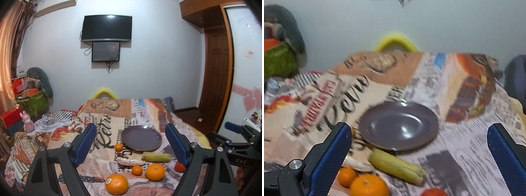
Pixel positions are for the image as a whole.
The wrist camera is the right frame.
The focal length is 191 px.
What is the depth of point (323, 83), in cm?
62.5
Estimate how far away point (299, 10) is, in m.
1.434
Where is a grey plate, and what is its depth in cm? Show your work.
Position in the image: (399, 126)
Opposite edges: (358, 130), (439, 124)
Size in pixels = √((439 - 358)² + (130 - 124)²) = 81 px
Actual size ≈ 19.3 cm
Distance = focal length · actual size / size in pixels = 191 · 19.3 / 81 = 45.5 cm
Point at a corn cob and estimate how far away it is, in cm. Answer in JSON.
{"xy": [396, 166], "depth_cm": 31.4}
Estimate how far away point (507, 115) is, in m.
0.473
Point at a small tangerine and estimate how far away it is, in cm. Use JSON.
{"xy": [346, 176], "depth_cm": 28.8}
